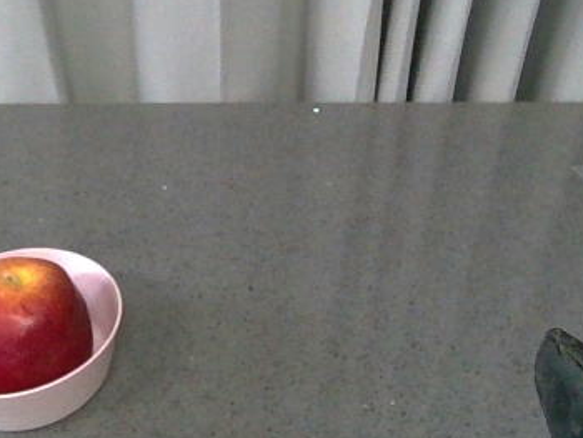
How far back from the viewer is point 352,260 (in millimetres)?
506

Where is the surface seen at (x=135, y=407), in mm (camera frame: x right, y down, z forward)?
(-90, 108, 375)

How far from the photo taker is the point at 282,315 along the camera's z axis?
1.474 feet

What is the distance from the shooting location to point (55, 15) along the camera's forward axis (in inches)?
26.10

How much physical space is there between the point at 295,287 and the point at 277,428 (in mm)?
123

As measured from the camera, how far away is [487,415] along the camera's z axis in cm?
39.5

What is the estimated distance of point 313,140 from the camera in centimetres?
66.7

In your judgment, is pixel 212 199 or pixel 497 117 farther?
pixel 497 117

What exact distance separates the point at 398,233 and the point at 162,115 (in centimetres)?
29.9

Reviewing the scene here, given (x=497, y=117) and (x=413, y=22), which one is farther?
(x=497, y=117)

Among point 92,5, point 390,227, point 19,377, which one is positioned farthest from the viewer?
point 92,5

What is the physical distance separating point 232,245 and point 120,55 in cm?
30.1

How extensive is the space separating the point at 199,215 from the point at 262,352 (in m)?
0.158

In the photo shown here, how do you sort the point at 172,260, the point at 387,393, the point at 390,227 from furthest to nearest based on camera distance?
the point at 390,227
the point at 172,260
the point at 387,393

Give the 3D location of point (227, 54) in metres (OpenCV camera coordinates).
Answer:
(-0.067, -0.171, 0.680)

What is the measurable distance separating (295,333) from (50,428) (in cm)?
16.2

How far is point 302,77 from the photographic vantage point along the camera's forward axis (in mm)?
741

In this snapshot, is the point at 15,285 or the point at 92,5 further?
the point at 92,5

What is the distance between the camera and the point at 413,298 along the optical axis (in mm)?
475

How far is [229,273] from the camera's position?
0.482m

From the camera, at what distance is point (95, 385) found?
375mm

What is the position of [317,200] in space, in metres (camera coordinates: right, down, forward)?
(0.021, -0.016, 0.572)

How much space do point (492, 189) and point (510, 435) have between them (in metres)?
0.270
